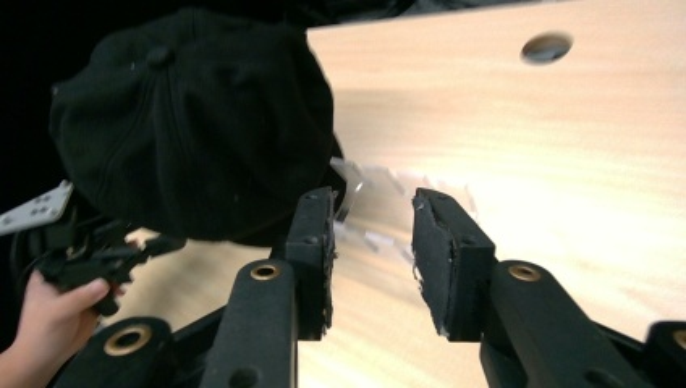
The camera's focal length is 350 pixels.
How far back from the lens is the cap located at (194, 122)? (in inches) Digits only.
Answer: 9.7
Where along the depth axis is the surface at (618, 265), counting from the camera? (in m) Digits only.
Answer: 0.267
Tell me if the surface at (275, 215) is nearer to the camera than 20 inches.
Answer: Yep
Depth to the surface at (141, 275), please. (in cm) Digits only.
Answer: 51.7
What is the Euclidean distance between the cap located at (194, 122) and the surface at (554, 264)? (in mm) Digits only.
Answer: 300
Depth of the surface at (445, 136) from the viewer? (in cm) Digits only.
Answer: 40.1
